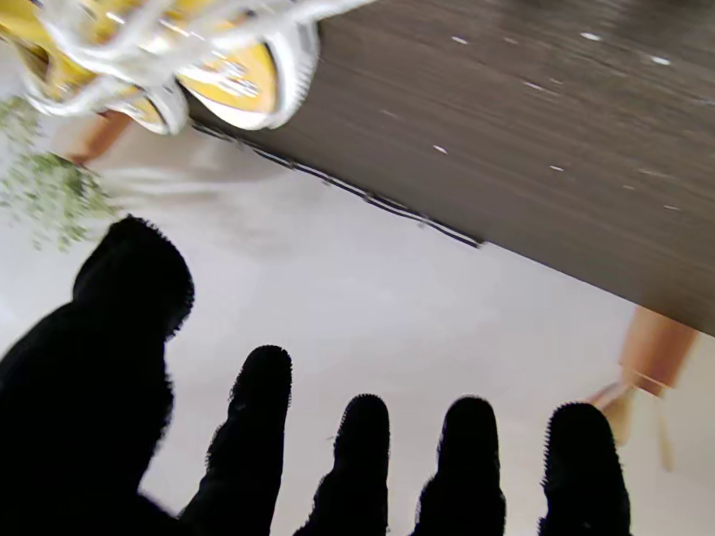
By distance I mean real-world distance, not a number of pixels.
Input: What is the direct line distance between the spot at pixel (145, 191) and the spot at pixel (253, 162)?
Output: Estimated: 13.2 cm.
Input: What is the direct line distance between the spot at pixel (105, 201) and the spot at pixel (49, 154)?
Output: Estimated: 9.8 cm.
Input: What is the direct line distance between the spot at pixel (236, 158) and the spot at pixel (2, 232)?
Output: Estimated: 29.3 cm.
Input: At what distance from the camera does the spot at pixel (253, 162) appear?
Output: Around 52.2 cm.
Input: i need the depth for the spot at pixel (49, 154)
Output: About 52.3 cm.
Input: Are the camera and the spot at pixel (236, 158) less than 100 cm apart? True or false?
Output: true
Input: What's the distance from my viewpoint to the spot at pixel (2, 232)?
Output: The spot at pixel (2, 232) sits about 49.9 cm away.
